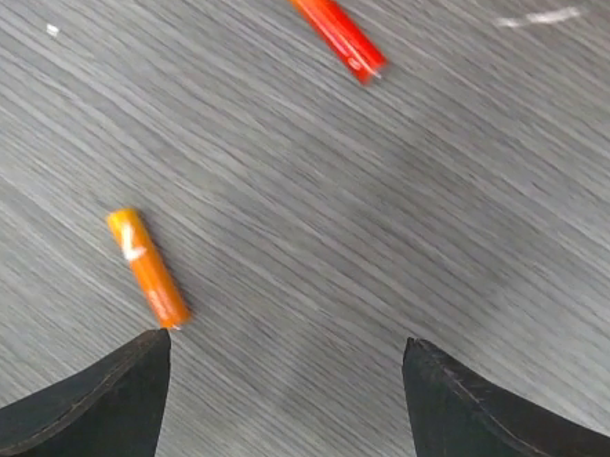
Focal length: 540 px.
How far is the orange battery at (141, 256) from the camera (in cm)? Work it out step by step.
True span ~ 4.3 cm
Endpoints: (117, 210), (179, 326)
Apparent span = sqrt((179 - 117)**2 + (326 - 210)**2) = 132 px
Distance from the camera = focal length * true span / apparent span = 540 * 4.3 / 132 = 17.6 cm
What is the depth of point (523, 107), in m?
0.160
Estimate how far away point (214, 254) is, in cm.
18.1
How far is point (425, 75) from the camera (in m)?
0.164
